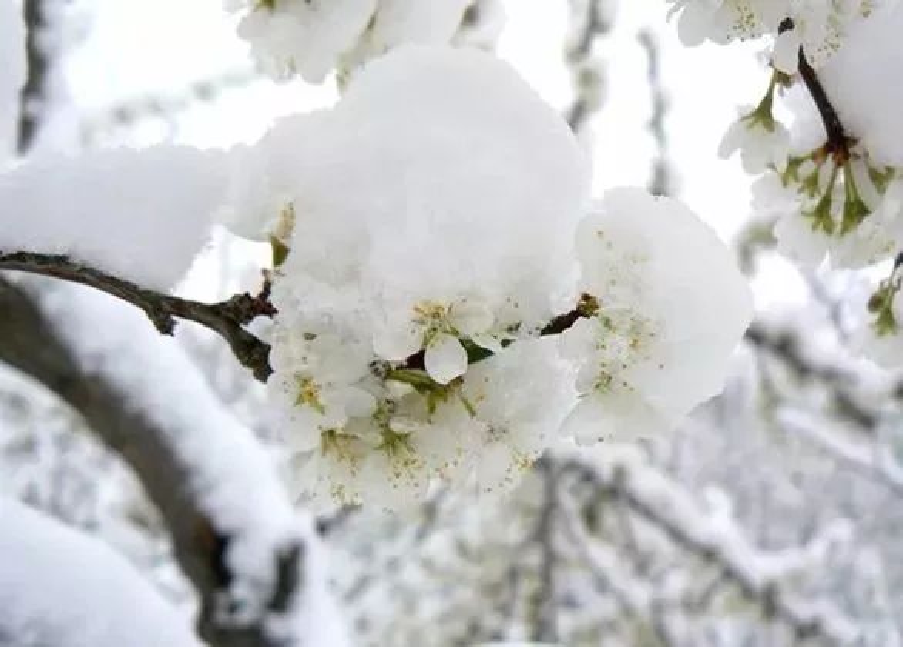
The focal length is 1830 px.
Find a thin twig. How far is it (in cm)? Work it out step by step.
Position in the image: (822, 105)
Edges: (786, 19), (845, 162)
Span in pixels = sqrt((845 - 786)^2 + (162 - 19)^2) = 155 px
Actual span: about 3.5 cm
Distance from the camera = focal length * actual span / span in pixels = 1830 * 3.5 / 155 = 41.3 cm
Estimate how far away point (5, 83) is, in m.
0.44
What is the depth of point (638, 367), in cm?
36.4
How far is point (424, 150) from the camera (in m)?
0.37
